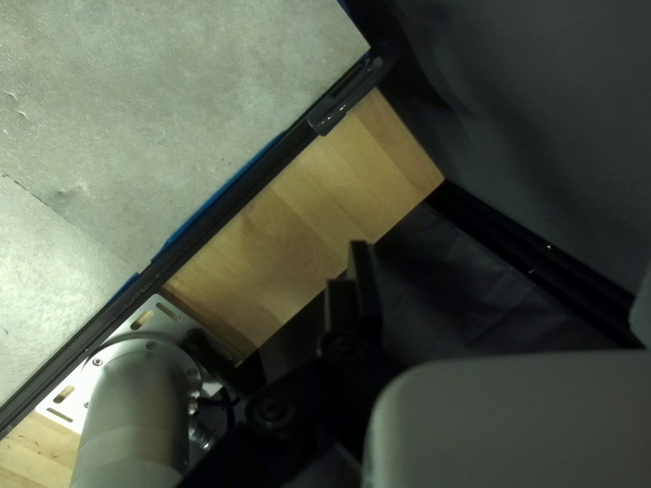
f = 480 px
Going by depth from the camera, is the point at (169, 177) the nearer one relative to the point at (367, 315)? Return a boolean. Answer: False
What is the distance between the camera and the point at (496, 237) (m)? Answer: From where the picture was taken, the point at (496, 237) is about 0.686 meters away.
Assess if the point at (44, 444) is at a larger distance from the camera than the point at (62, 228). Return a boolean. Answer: True
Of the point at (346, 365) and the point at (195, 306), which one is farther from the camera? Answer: Of the point at (195, 306) and the point at (346, 365), the more remote from the camera is the point at (195, 306).
